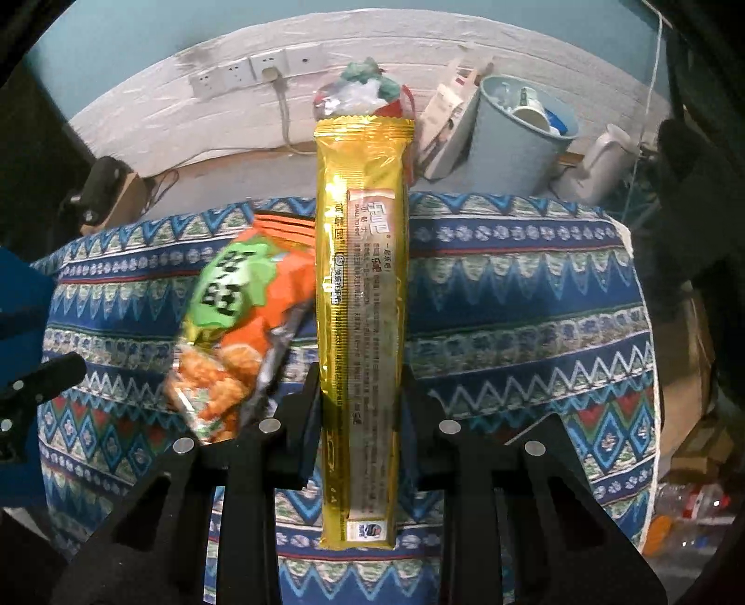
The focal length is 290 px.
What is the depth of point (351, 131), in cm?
10.1
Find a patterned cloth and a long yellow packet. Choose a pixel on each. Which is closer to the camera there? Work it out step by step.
Patterned cloth: pixel (529, 322), depth ≈ 17.5 cm
Long yellow packet: pixel (361, 202), depth ≈ 9.7 cm
Depths: 9.7 < 17.5
Answer: long yellow packet
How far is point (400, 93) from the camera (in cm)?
45.5
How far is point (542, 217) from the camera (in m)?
0.182
